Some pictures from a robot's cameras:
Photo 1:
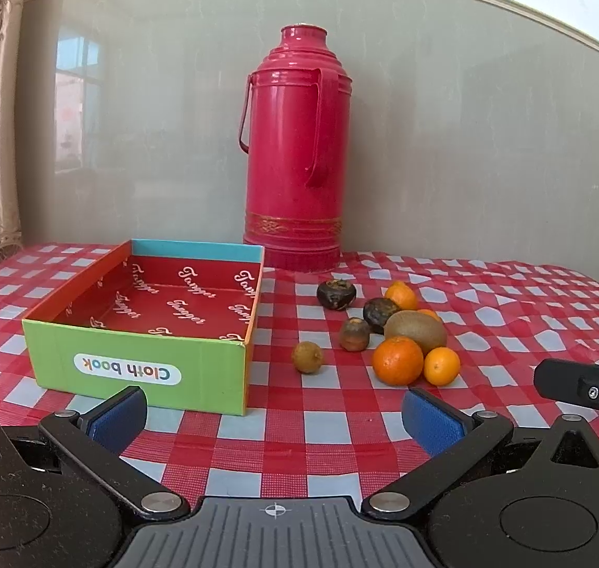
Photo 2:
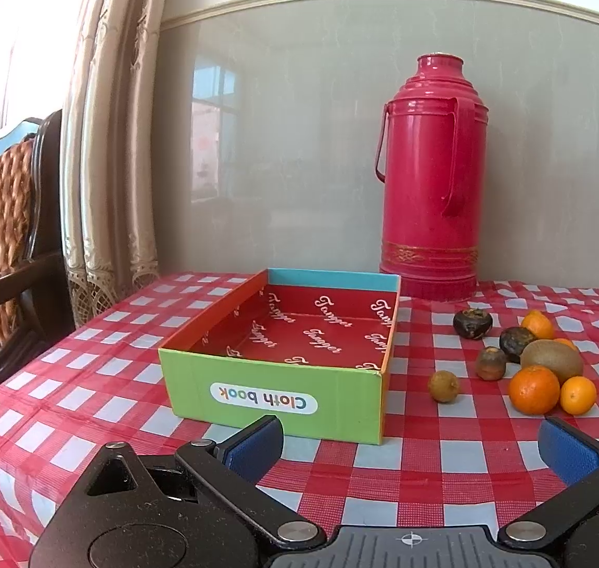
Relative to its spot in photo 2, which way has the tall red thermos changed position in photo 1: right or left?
left

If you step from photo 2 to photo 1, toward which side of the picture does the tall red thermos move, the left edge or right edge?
left edge

